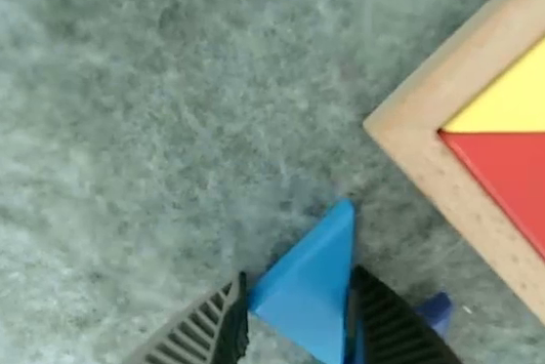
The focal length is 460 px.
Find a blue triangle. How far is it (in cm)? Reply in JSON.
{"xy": [300, 296], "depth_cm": 10.8}
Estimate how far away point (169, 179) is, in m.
0.100
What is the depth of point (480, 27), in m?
0.084
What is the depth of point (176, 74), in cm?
9.0
